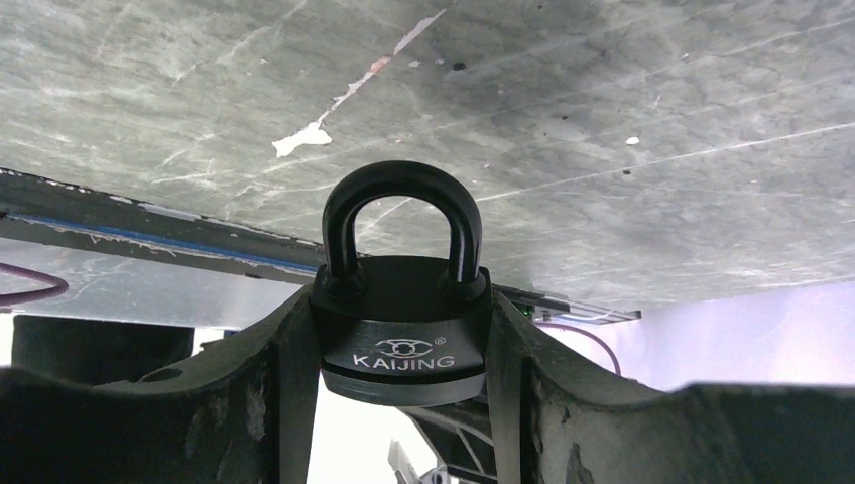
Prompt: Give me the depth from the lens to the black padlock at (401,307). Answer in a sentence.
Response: In this image, the depth of the black padlock at (401,307) is roughly 128 millimetres.

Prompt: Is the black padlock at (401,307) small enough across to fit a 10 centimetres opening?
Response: Yes.

